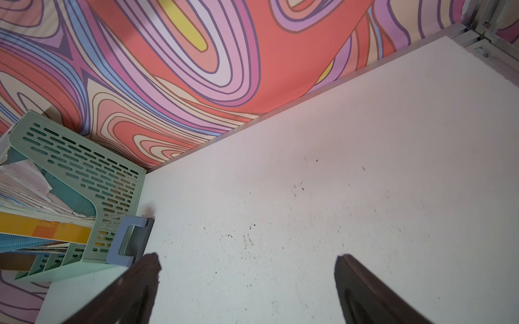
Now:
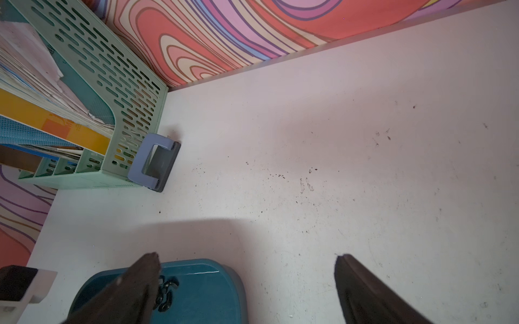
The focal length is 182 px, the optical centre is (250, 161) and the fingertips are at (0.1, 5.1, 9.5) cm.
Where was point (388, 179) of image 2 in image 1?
[305, 225]
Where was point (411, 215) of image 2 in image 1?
[323, 254]
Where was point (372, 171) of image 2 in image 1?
[293, 219]
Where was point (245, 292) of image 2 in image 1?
out of view
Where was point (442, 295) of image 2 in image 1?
out of view
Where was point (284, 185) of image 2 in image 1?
[232, 244]
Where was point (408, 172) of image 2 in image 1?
[318, 216]
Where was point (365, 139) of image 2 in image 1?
[286, 192]
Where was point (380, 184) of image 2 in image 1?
[300, 230]
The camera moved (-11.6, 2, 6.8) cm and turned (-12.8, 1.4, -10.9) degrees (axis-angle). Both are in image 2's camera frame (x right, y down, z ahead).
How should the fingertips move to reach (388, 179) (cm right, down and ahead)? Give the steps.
Same point in image 1: (305, 225)
Lens distortion: small
Corrected for the turn = (305, 225) rotated by (12.8, -1.4, 10.9) degrees = (289, 190)
Disparity in x = 289 − 388 = -99 px
Pixels from centre = 289 − 250 = 39 px
Depth = (focal length × move right − pixels from centre × move ahead) ÷ disparity = (182 × (-11.6) − 39 × 6.8) ÷ (-99) = (-2111.2 − 265.2) ÷ (-99) = -2376.4 ÷ (-99) = 24.0 cm
Right of the camera ≈ 18.2 cm
Down from the camera ≈ 2.2 cm
Offset = (right, down, depth) − fingertips = (18.2, 2.2, 24.0) − (0.1, 5.1, 9.5) = (18.1, -2.9, 14.5) cm
Between the fingers? no
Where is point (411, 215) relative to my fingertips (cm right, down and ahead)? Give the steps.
Same point in image 1: (323, 254)
Lens distortion: small
Corrected for the turn = (323, 254) rotated by (12.8, -1.4, 10.9) degrees = (298, 217)
Disparity in x = 298 − 411 = -113 px
Pixels from centre = 298 − 250 = 48 px
Depth = (focal length × move right − pixels from centre × move ahead) ÷ disparity = (182 × (-11.6) − 48 × 6.8) ÷ (-113) = (-2111.2 − 326.4) ÷ (-113) = -2437.6 ÷ (-113) = 21.6 cm
Right of the camera ≈ 19.2 cm
Down from the camera ≈ 6.0 cm
Offset = (right, down, depth) − fingertips = (19.2, 6.0, 21.6) − (0.1, 5.1, 9.5) = (19.1, 0.9, 12.1) cm
Between the fingers? no
